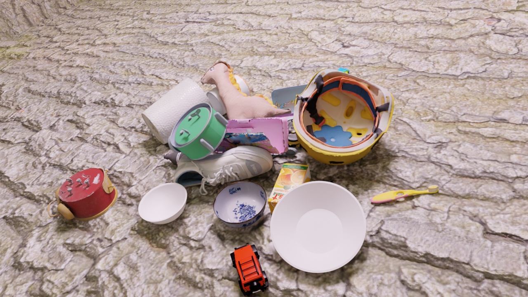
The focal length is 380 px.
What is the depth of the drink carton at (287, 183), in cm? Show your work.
Opposite edges: (267, 201), (308, 166)
Actual span ≈ 11.5 cm
Span in the image = √((308 − 267)² + (201 − 166)²) = 54 px
Distance from the camera = focal length × actual span ÷ span in the image = 380 × 11.5 ÷ 54 = 80.9 cm
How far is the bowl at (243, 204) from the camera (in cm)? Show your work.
Opposite edges: (213, 204), (265, 204)
Actual span ≈ 10.9 cm
Span in the image = 265 − 213 = 52 px
Distance from the camera = focal length × actual span ÷ span in the image = 380 × 10.9 ÷ 52 = 79.7 cm
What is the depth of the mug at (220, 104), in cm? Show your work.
Opposite edges: (211, 106), (246, 83)
Actual span ≈ 12.3 cm
Span in the image = √((246 − 211)² + (106 − 83)²) = 42 px
Distance from the camera = focal length × actual span ÷ span in the image = 380 × 12.3 ÷ 42 = 111.3 cm
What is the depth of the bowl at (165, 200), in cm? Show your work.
Opposite edges: (139, 203), (186, 203)
Actual span ≈ 10.5 cm
Span in the image = 186 − 139 = 47 px
Distance from the camera = focal length × actual span ÷ span in the image = 380 × 10.5 ÷ 47 = 84.9 cm
